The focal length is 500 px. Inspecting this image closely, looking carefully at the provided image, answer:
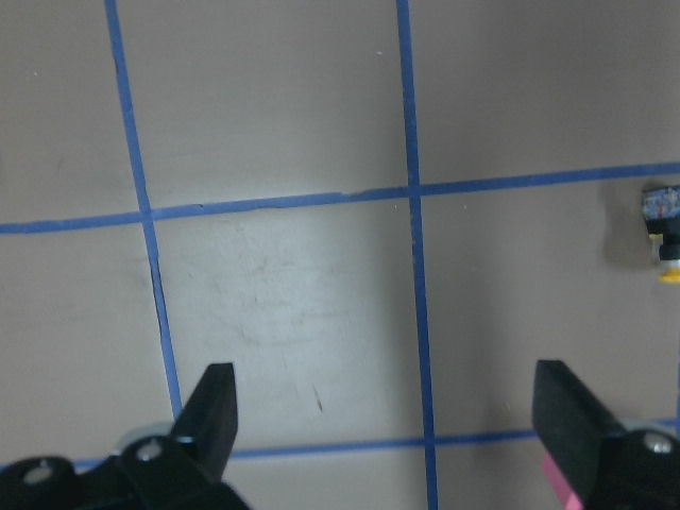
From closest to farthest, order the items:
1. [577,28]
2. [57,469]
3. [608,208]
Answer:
1. [57,469]
2. [577,28]
3. [608,208]

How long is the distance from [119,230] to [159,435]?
0.380 metres

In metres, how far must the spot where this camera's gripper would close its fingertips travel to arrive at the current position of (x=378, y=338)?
0.303

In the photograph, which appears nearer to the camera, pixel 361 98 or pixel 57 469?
pixel 57 469

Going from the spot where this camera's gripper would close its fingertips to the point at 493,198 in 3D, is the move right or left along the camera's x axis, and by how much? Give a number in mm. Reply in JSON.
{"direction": "right", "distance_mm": 114}

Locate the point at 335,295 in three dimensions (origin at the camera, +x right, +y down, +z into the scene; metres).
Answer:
(-0.012, 0.039, 0.452)

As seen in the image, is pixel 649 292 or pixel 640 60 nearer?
pixel 640 60

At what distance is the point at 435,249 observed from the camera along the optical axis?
44.2cm

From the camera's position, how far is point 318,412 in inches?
18.69

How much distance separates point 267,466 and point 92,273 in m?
0.247

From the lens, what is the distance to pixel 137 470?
93 millimetres

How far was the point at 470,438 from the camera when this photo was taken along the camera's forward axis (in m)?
0.477

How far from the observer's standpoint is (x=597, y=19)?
401mm

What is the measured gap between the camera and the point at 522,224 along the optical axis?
1.431ft

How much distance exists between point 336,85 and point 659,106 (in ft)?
0.888

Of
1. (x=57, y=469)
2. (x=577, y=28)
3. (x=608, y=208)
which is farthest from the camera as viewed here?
(x=608, y=208)

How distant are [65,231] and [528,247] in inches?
16.28

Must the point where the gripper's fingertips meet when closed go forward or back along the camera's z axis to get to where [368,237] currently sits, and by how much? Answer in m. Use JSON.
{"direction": "forward", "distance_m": 0.282}

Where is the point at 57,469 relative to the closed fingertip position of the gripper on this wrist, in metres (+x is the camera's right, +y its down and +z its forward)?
(-0.067, 0.003, -0.065)

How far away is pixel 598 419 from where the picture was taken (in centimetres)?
11.0

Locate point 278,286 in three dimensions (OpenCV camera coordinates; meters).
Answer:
(-0.063, 0.030, 0.452)

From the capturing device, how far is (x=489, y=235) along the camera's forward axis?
0.438 meters

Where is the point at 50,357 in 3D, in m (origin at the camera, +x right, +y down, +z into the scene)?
(-0.282, 0.099, 0.468)

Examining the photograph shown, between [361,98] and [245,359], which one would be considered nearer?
[361,98]

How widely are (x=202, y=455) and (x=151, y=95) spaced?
15.02 inches

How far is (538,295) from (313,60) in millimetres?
284

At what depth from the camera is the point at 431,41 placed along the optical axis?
16.05 inches
